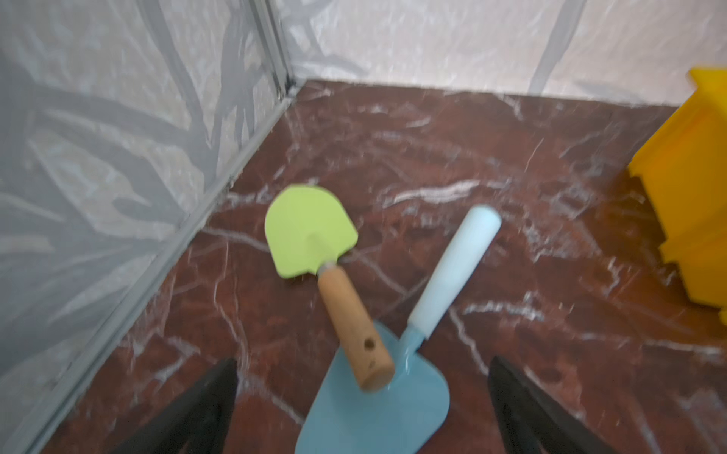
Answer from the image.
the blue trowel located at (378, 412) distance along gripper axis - 20 mm
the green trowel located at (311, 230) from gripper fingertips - 148 mm
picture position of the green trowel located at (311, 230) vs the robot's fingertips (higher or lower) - higher
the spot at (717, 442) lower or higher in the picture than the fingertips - lower
